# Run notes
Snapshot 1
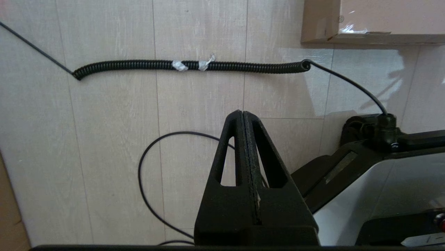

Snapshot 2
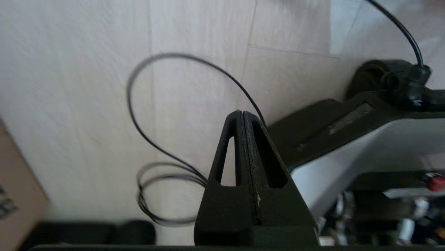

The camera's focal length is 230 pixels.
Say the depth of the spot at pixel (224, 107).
about 55.2 centimetres
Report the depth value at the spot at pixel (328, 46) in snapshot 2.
about 45.9 centimetres
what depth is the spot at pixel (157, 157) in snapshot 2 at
about 64.9 centimetres
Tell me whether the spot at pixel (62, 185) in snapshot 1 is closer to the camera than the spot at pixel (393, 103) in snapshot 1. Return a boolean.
false
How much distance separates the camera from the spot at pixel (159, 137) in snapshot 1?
about 55.8 centimetres
